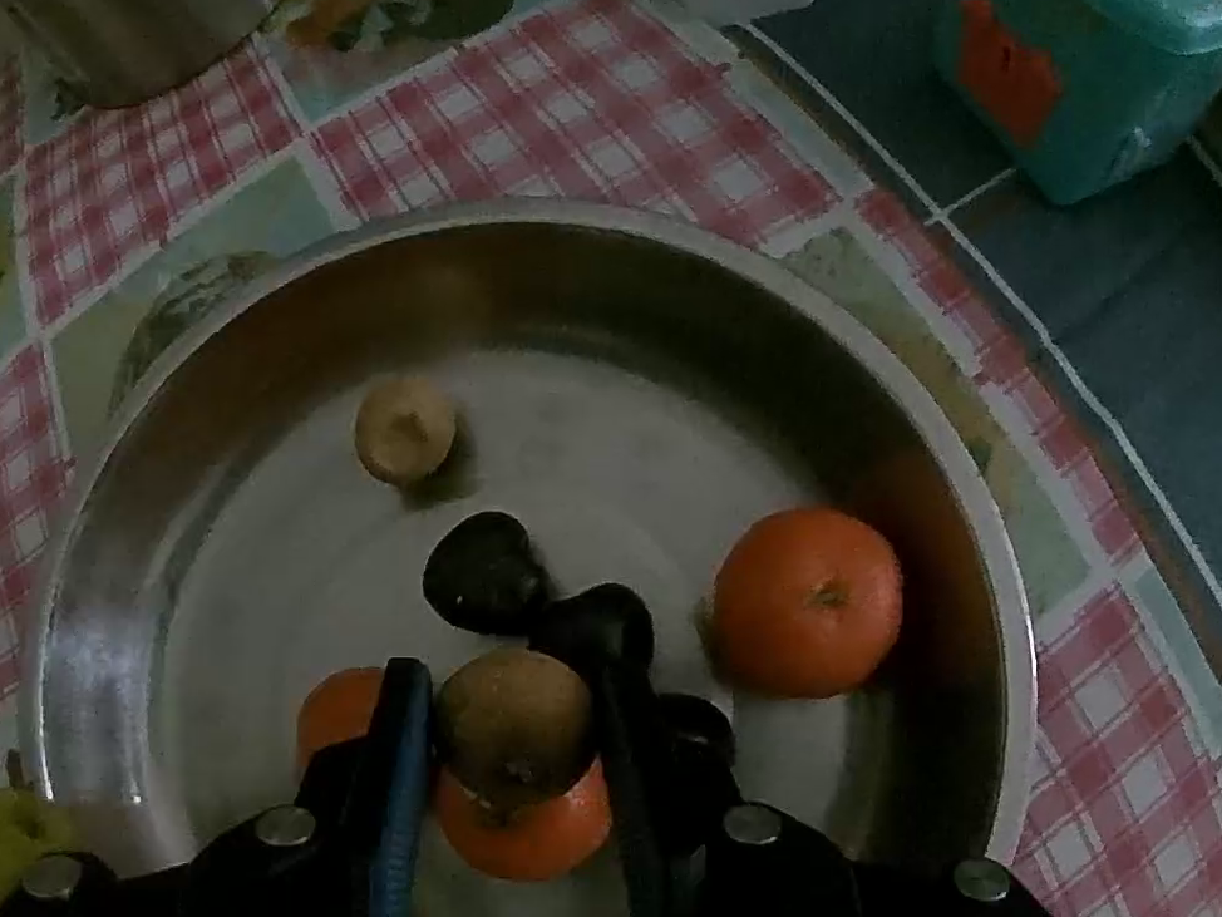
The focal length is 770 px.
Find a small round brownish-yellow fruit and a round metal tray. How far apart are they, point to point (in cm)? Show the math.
Small round brownish-yellow fruit: at (408, 423), depth: about 17.7 cm
Round metal tray: at (651, 389), depth: about 18.2 cm
Offset across the image: about 5.8 cm
Depth offset = 18.2 - 17.7 = 0.5 cm
Distance = sqrt(offset across the image^2 + depth offset^2) = sqrt(5.8^2 + 0.5^2) = 5.8 cm
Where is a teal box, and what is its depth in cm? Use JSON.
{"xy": [1090, 26], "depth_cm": 11.9}
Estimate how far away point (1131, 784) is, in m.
0.129
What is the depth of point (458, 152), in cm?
22.3
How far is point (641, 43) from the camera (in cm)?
22.1
